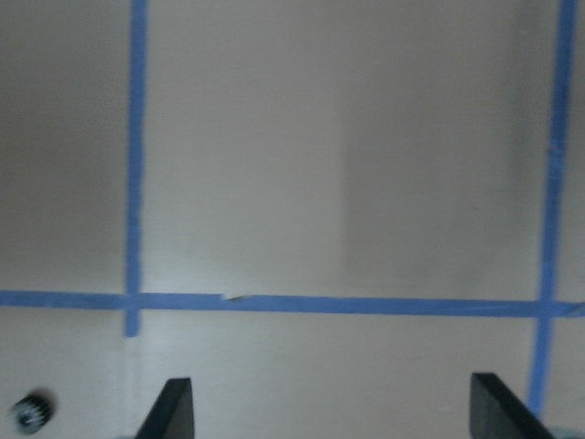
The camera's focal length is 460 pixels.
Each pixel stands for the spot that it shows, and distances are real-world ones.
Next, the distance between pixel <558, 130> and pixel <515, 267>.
Just about 8.2 cm.
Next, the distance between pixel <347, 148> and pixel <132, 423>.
Just about 21.3 cm.
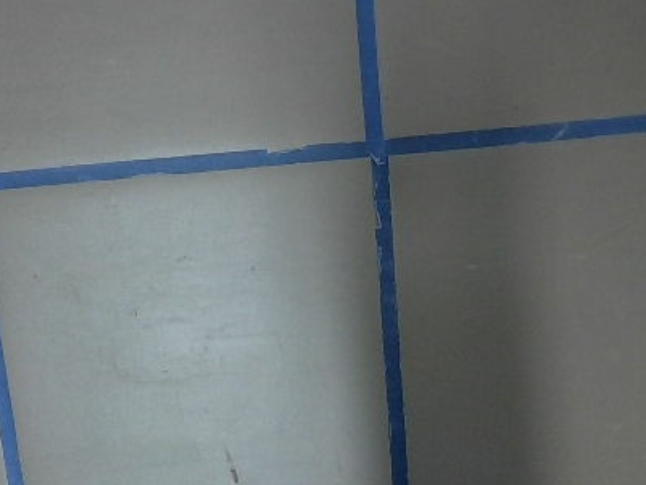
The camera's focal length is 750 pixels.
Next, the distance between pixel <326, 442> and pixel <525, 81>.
Just about 24.3 cm.
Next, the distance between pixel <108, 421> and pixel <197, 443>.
Just about 5.6 cm.
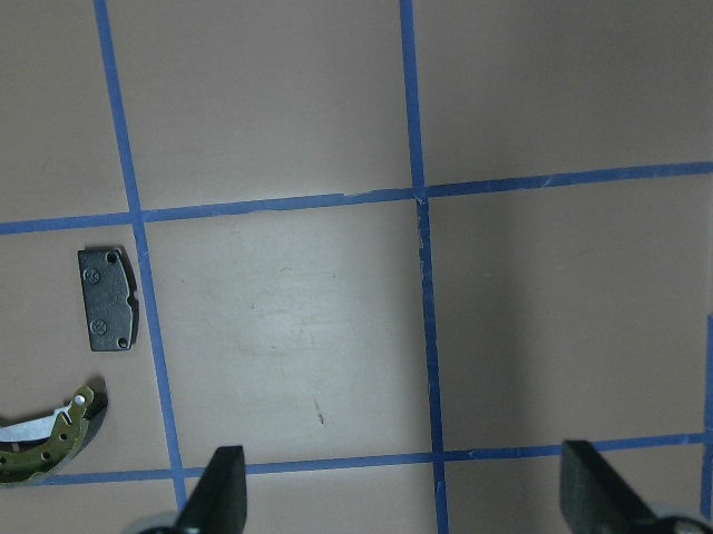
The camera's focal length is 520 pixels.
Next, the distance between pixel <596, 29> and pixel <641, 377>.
Just about 29.2 cm.
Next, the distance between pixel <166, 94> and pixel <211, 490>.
Just about 37.5 cm.
